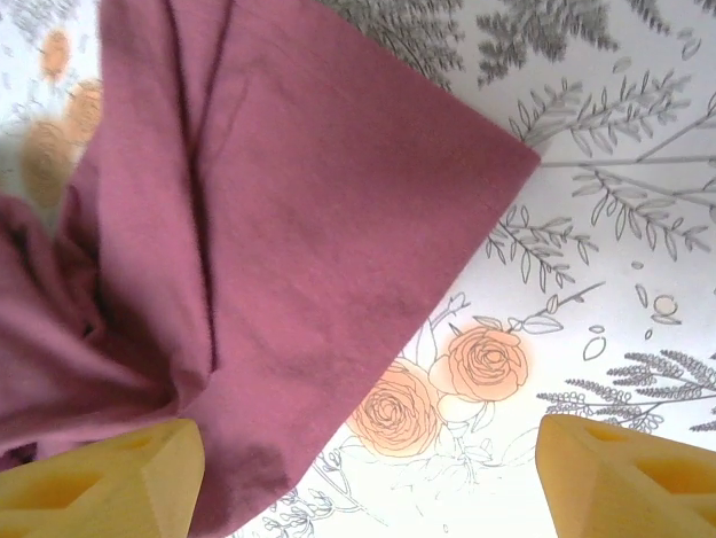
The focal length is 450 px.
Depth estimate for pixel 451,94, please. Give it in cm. 15.0
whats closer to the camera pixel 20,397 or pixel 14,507 pixel 14,507
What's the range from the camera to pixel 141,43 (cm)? 17.6
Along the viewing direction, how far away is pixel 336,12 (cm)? 16.4
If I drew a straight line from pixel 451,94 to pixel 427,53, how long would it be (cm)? 1.7
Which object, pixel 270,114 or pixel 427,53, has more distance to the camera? pixel 270,114
